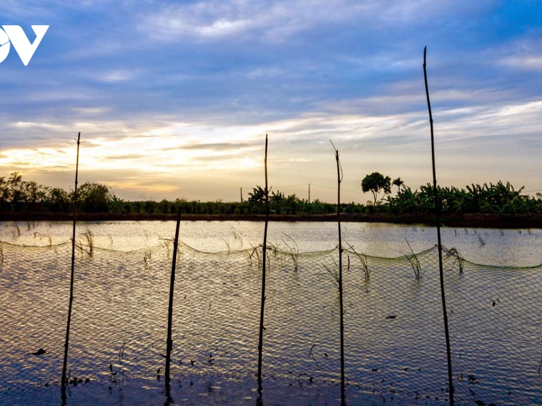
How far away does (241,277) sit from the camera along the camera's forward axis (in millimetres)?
14008

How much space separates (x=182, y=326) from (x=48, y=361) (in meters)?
2.37

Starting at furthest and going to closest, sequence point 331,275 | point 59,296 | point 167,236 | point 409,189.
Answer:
point 409,189, point 167,236, point 331,275, point 59,296

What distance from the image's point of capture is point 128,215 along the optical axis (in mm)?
44725

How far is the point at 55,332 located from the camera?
8271 millimetres

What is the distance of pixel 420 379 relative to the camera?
6.46 meters

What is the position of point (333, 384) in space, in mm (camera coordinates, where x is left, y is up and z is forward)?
(-765, -2234, 6249)

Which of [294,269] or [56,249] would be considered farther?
[56,249]

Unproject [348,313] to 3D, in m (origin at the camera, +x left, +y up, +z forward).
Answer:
(-1.51, -2.15, 9.89)

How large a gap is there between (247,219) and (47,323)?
38241mm

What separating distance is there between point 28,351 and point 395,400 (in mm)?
5115

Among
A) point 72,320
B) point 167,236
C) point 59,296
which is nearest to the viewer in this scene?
point 72,320

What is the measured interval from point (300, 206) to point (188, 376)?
46720 millimetres

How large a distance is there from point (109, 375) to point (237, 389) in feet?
5.53

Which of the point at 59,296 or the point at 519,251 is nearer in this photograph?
the point at 59,296

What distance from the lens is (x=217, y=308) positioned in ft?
33.2

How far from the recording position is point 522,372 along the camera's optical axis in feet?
22.0

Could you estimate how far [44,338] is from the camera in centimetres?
789

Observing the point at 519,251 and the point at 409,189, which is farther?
the point at 409,189

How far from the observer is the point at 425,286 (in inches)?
503

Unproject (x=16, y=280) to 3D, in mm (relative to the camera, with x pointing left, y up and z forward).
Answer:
(6452, -1972, 12829)

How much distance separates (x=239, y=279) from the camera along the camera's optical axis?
1361 cm

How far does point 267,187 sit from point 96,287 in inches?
303
